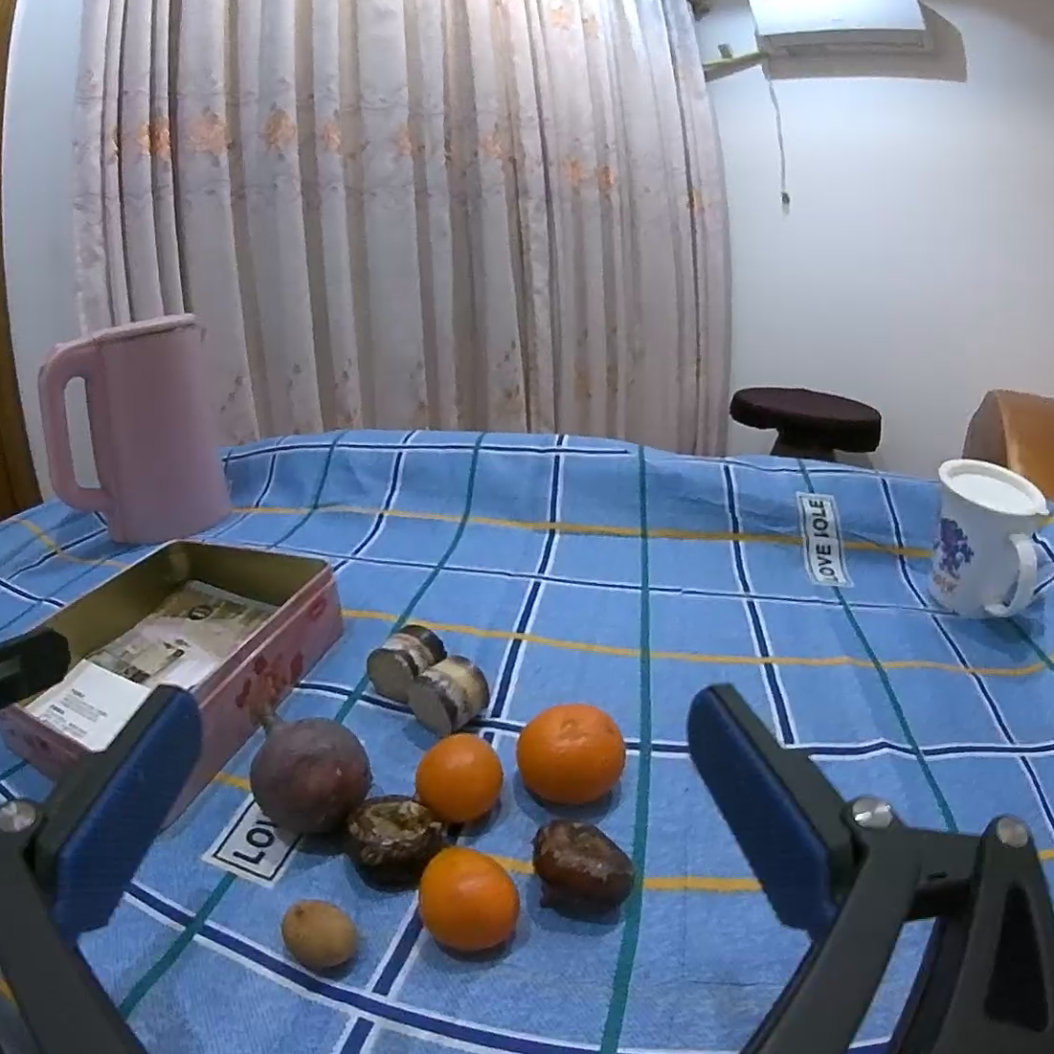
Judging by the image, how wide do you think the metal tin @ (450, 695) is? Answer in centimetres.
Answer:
3.9 centimetres.
